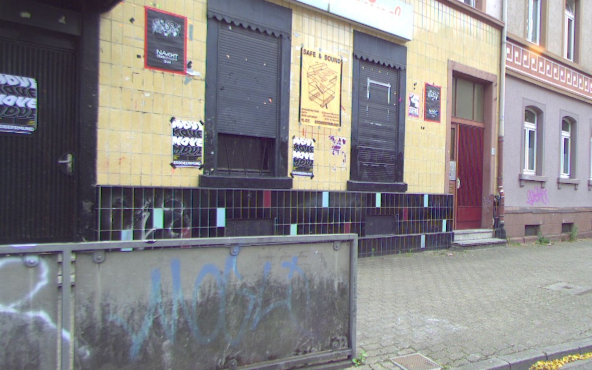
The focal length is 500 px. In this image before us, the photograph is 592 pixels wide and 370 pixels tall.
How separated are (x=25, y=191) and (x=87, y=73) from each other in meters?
1.46

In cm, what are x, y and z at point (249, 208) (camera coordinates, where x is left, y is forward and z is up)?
(64, 729, -33)

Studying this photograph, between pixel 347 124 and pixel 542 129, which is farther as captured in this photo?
pixel 542 129

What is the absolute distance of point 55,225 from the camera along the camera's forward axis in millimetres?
6117

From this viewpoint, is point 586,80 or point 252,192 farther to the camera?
point 586,80

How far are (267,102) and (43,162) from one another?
9.98 feet

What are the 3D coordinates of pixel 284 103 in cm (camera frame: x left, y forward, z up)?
(15, 775, 120)

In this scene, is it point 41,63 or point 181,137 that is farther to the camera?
point 181,137

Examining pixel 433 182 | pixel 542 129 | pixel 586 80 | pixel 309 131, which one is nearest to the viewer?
pixel 309 131

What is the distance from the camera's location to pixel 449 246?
10009 mm

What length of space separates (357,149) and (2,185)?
518 centimetres

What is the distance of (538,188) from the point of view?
41.2 feet

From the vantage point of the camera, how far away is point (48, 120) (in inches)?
239

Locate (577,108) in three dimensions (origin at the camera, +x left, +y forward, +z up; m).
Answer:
(-8.36, 13.91, 2.21)

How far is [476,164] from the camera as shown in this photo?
36.7 ft

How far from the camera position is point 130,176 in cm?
646

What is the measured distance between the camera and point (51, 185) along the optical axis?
240 inches

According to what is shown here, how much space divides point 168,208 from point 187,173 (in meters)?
0.54

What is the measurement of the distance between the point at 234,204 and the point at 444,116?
5.24 meters

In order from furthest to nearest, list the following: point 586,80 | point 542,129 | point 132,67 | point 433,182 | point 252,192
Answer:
1. point 586,80
2. point 542,129
3. point 433,182
4. point 252,192
5. point 132,67

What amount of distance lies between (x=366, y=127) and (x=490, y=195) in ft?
14.3

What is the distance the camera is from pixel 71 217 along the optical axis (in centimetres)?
622

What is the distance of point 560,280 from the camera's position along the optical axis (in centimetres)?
733
